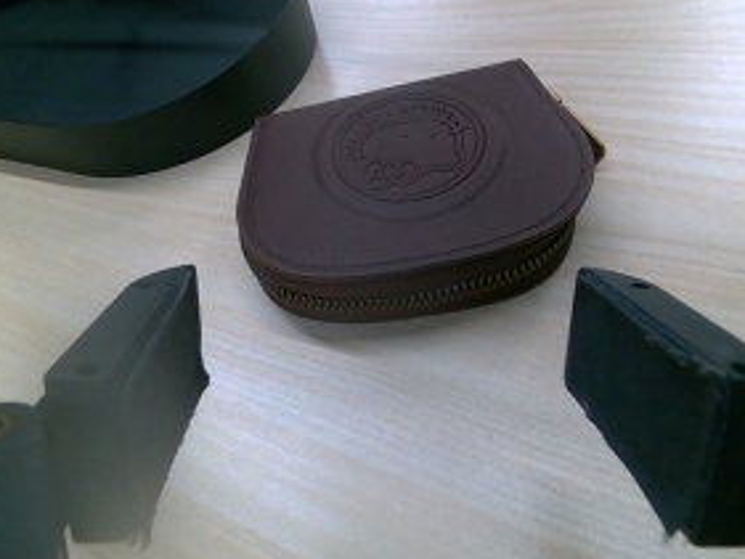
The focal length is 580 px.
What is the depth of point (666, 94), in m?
0.21
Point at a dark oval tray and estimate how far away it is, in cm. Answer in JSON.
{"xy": [88, 64], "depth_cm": 31.5}
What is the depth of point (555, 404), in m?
0.15
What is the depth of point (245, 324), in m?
0.19
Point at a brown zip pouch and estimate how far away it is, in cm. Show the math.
Position in the image: (417, 181)
Edges: (243, 239), (597, 160)
Apparent size = √((597 - 243)² + (239 - 160)²) = 363 px
Actual size ≈ 10.5 cm
Distance from the camera = focal length · actual size / apparent size = 580 · 10.5 / 363 = 16.8 cm
